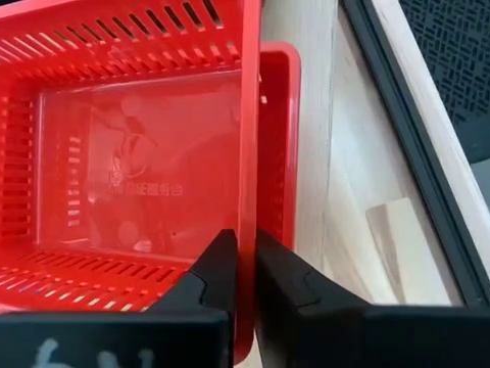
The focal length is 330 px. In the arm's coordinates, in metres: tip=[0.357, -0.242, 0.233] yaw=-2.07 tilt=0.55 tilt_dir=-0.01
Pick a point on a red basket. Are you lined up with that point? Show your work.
Red basket: at (83, 97)
Spot straight below the gripper: (279, 231)
Gap right in the image ≈ -0.106 m
Gap up in the image ≈ 0.084 m
Image right, in the arm's axes = (cos(yaw), sin(yaw)) = (cos(-2.07), sin(-2.07)) = (-0.479, -0.878)
Image up, in the arm's axes = (-sin(yaw), cos(yaw)) = (0.878, -0.479)
Move = gap right × image right + gap up × image up = -0.106 × (-0.479, -0.878) + 0.084 × (0.878, -0.479) = (0.125, 0.053) m
Target = tip + move = (0.357, -0.242) + (0.125, 0.053) = (0.482, -0.189) m
Length of the move = √(0.125² + 0.053²) = 0.136 m
Lined up (within 0.02 m)? 0.136 ≥ 0.02, so no
